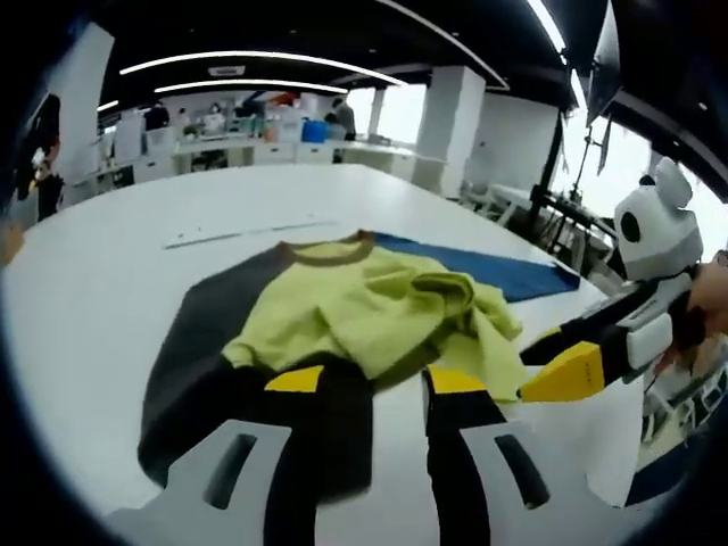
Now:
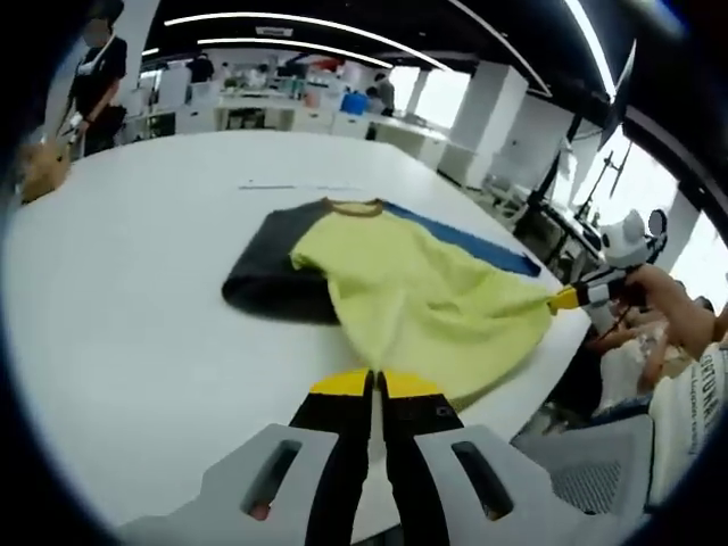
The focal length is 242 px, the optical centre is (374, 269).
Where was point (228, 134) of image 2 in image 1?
[175, 180]
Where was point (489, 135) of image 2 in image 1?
[456, 142]
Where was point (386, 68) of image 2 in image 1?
[341, 94]
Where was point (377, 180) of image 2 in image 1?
[349, 205]
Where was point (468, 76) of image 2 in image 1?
[424, 87]
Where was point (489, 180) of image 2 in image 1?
[466, 187]
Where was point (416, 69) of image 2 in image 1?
[372, 90]
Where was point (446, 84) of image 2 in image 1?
[404, 99]
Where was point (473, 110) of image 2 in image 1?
[436, 119]
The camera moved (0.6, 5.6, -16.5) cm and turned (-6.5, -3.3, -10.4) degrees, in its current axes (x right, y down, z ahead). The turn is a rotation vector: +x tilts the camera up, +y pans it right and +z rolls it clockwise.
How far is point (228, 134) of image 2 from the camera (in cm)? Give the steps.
In image 1: (175, 180)
Lens distortion: too large to triangulate
Depth by eye ≈ 72.1 cm
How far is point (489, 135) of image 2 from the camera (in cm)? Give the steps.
In image 1: (456, 142)
Lens distortion: too large to triangulate
Depth by eye ≈ 318.5 cm
